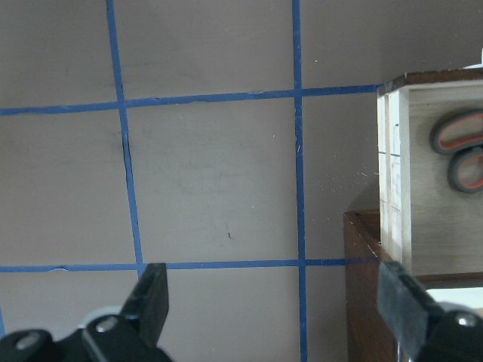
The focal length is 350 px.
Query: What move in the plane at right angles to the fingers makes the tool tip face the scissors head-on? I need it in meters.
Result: 0.187 m to the right; 0.042 m up
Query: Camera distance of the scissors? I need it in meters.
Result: 0.341 m
